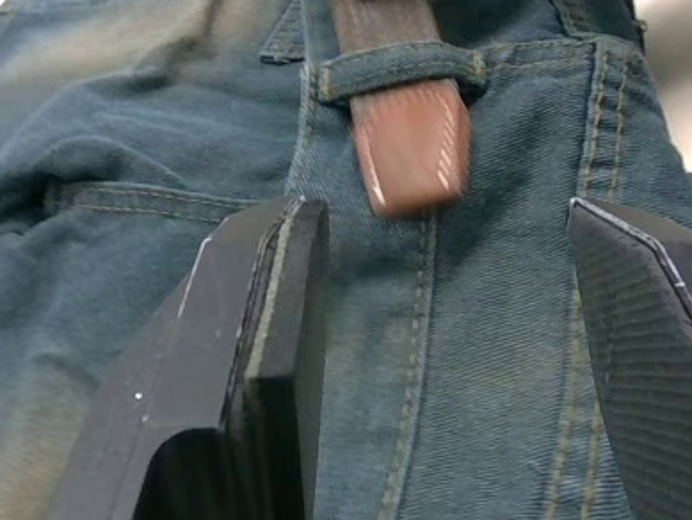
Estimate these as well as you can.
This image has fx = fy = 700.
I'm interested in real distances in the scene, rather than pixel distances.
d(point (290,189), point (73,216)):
93 millimeters
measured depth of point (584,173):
204 millimeters
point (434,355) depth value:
190 millimeters
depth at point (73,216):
275 millimeters
